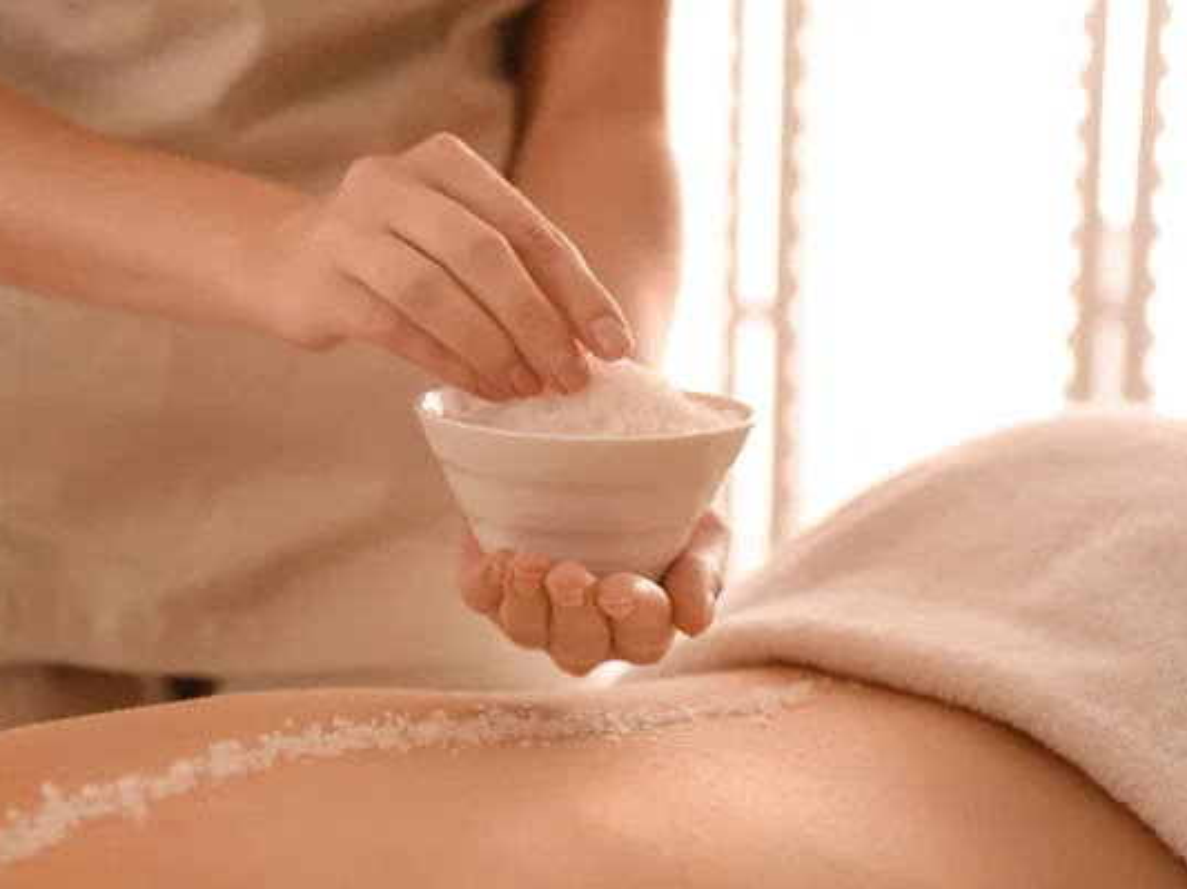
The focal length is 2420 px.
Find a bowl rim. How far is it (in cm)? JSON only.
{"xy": [595, 440], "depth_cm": 78.7}
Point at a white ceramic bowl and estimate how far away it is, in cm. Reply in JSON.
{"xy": [586, 486], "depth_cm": 79.7}
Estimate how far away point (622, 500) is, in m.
0.804
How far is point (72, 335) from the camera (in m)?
1.028
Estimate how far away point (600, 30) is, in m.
1.110
